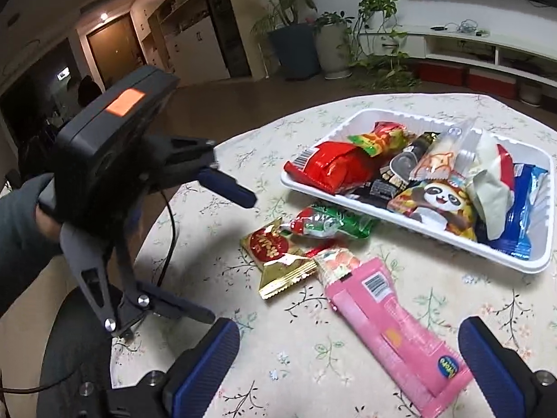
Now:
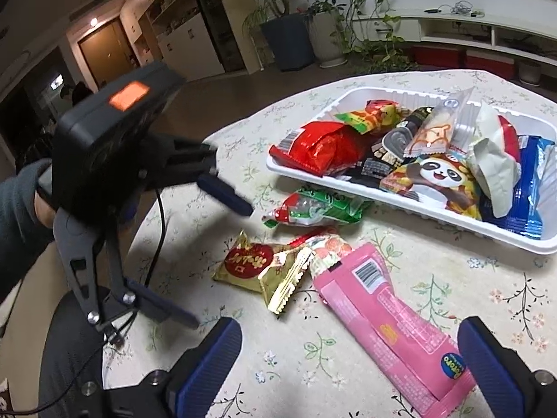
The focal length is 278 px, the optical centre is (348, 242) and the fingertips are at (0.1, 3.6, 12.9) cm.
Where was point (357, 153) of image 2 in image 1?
[366, 174]
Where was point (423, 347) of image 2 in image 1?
[422, 349]
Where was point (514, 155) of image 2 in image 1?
[509, 184]
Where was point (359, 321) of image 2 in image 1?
[367, 326]
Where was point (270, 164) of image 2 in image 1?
[285, 180]
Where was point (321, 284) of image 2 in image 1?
[332, 292]
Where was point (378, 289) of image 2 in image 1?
[385, 299]
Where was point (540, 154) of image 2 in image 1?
[533, 181]
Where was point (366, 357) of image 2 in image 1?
[371, 358]
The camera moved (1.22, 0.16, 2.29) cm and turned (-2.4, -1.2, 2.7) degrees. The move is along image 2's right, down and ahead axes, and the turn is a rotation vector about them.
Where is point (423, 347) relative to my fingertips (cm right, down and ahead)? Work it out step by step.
Match in image 1: (422, 349)
Lens distortion: too large to triangulate
Depth ≈ 14.1 cm
Right of the camera ≈ 4.1 cm
Down from the camera ≈ 5.7 cm
Offset = (right, down, depth) − fingertips = (4.1, 5.7, 14.1) − (0.1, 3.6, 12.9) = (4.0, 2.1, 1.2) cm
Between the fingers? no
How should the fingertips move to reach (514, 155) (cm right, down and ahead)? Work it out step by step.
Match in image 1: (509, 184)
Lens distortion: too large to triangulate
Depth ≈ 19.0 cm
Right of the camera ≈ 13.6 cm
Down from the camera ≈ -7.1 cm
Offset = (right, down, depth) − fingertips = (13.6, -7.1, 19.0) − (0.1, 3.6, 12.9) = (13.5, -10.7, 6.1) cm
Between the fingers? no
